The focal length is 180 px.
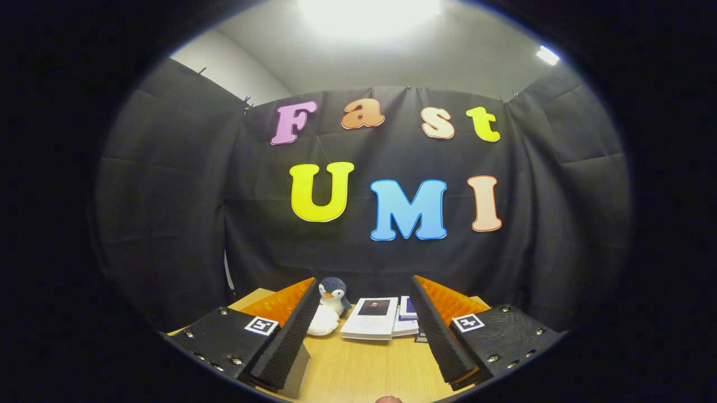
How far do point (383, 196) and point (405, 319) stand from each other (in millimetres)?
607

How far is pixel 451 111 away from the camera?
83.2 centimetres

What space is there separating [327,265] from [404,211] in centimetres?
47.4

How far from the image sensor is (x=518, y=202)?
0.674m

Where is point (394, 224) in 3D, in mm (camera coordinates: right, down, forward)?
(138, 82, 834)

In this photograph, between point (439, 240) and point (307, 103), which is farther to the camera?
point (307, 103)

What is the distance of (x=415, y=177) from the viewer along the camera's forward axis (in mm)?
833

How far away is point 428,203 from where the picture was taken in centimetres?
81.2

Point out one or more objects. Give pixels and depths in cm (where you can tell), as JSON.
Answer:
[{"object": "wooden table", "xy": [364, 370]}, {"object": "plush penguin", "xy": [331, 309], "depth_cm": 57.3}]

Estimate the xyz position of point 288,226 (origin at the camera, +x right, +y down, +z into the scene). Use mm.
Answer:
(-392, 109, 892)

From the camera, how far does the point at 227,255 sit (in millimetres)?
912

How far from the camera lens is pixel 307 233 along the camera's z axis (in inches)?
34.50

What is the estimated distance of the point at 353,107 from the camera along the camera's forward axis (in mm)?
924

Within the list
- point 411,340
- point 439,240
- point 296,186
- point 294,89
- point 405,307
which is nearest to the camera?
point 411,340

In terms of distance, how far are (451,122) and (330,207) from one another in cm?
83.8

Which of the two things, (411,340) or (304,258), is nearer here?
(411,340)

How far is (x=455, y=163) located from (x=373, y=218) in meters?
0.511

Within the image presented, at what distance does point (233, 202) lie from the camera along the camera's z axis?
942 millimetres
